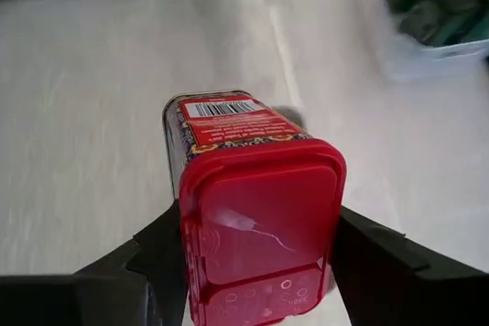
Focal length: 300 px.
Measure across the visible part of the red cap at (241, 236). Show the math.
Physical size ≈ 4.5 cm
Opposite edges: (183, 243), (335, 225)
Size in pixels = √((335 - 183)² + (243 - 225)²) = 153 px
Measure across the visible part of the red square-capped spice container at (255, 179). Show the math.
Physical size ≈ 4.6 cm
Opposite edges: (180, 216), (342, 194)
Size in pixels = √((342 - 180)² + (216 - 194)²) = 163 px
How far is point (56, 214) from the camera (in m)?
0.390
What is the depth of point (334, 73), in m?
0.426
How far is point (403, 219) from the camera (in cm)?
36.2
